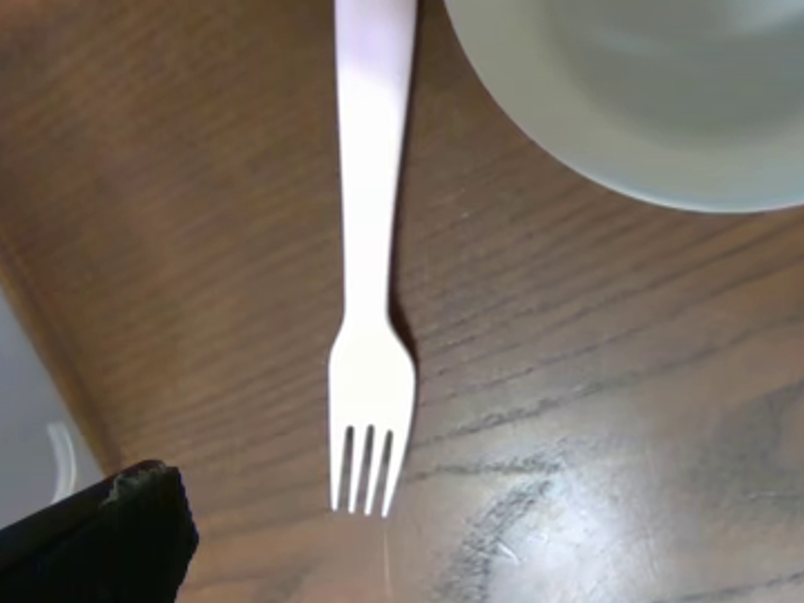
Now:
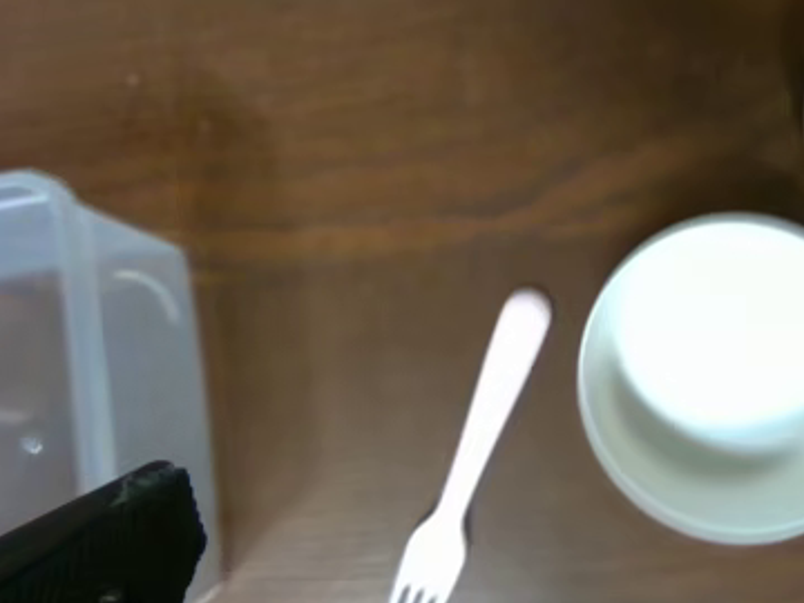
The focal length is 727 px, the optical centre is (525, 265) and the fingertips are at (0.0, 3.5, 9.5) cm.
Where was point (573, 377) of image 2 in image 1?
[456, 43]
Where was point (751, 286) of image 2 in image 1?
out of view
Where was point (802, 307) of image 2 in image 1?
out of view
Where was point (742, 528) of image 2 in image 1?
out of view
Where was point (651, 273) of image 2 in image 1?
out of view
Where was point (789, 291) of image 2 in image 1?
out of view
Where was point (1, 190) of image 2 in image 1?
out of view
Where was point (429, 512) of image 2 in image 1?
[340, 319]
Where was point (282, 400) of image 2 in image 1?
[90, 233]
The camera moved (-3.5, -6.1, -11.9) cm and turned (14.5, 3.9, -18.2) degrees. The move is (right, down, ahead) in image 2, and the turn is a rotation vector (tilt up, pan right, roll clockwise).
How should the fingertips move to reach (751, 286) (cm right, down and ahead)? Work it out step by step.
Same point in image 1: out of view, so can't triangulate
Depth ≈ 31.1 cm
Right of the camera = (x − centre x) × depth / focal length = (751 − 525) × 31.1 / 727 = 9.7 cm
Down from the camera = (y − centre y) × depth / focal length = (286 − 265) × 31.1 / 727 = 0.9 cm
Offset = (right, down, depth) − fingertips = (9.7, 0.9, 31.1) − (0.0, 3.5, 9.5) = (9.7, -2.6, 21.6) cm
Is that point where the fingertips would close? no
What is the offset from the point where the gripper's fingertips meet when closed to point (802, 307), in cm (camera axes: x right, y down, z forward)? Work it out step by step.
Same point in image 1: out of view, so can't triangulate
Depth ≈ 30.8 cm
Right of the camera = (x − centre x) × depth / focal length = (802 − 525) × 30.8 / 727 = 11.7 cm
Down from the camera = (y − centre y) × depth / focal length = (307 − 265) × 30.8 / 727 = 1.8 cm
Offset = (right, down, depth) − fingertips = (11.7, 1.8, 30.8) − (0.0, 3.5, 9.5) = (11.7, -1.7, 21.3) cm
Is that point where the fingertips would close? no
